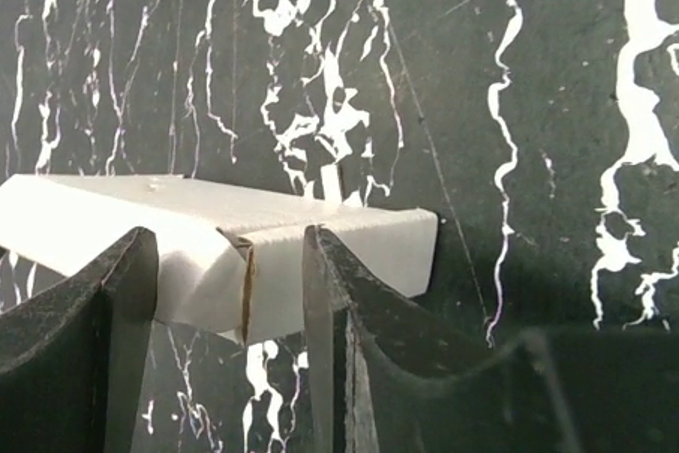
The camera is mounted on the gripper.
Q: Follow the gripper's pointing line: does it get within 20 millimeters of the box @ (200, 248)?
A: yes
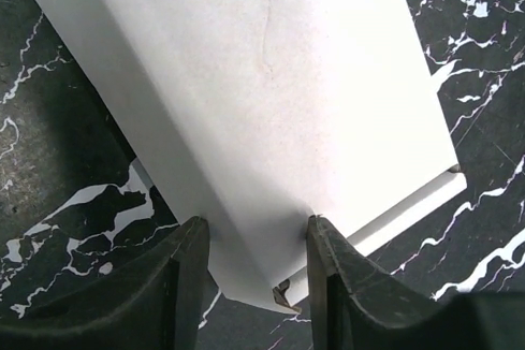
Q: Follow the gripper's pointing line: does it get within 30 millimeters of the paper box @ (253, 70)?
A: no
